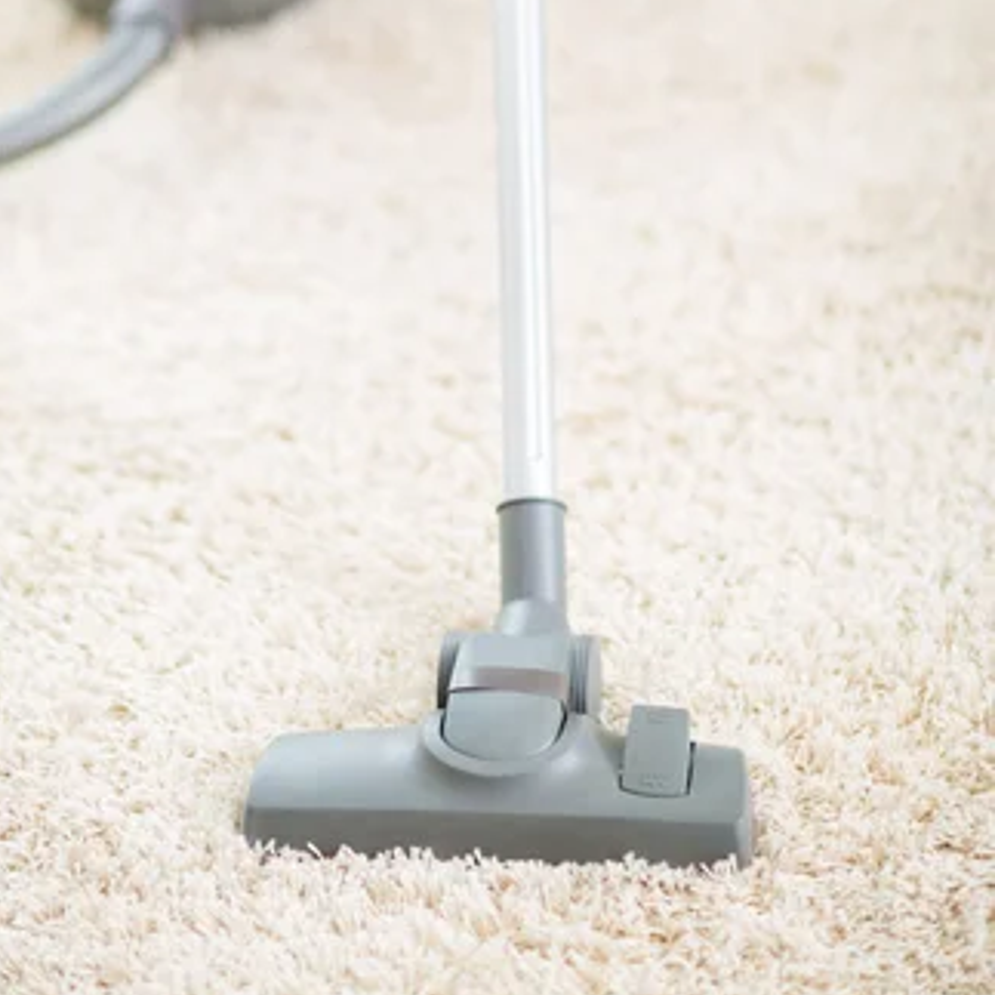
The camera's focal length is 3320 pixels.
Prompt: what is distance of the vacuum cleaner nozzle at column 509, row 777 to the camera
(in feet) No need to be exact. Just the number.
Response: 6

Prompt: What length does the vacuum cleaner nozzle at column 509, row 777 have (feet)? No need to be exact. Just the number.
Response: 1

